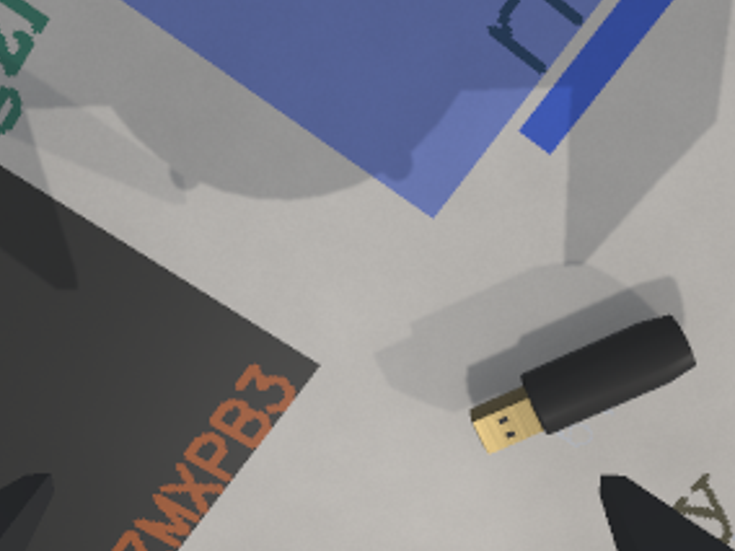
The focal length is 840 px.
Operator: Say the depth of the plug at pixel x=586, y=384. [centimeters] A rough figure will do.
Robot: 16 centimeters
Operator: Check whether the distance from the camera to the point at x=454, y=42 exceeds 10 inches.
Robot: no
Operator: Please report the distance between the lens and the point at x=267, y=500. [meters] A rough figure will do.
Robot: 0.18 meters
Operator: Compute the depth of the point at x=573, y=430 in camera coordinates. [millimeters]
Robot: 175 millimeters
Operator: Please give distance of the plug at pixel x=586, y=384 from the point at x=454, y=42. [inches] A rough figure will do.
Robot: 3 inches
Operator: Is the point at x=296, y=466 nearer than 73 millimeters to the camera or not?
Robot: no
